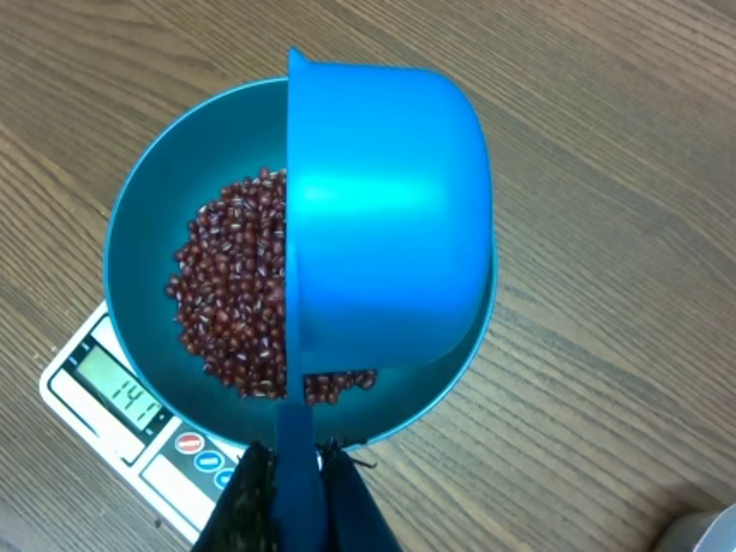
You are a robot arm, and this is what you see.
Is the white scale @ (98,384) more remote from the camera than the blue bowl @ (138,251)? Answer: yes
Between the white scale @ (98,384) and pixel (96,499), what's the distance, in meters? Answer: roughly 0.065 meters
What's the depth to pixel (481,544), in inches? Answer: roughly 12.3 inches
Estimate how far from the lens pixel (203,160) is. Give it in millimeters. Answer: roughly 274 millimeters
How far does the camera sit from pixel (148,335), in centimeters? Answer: roughly 24.3 centimeters
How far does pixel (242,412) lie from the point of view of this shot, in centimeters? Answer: roughly 25.2 centimeters
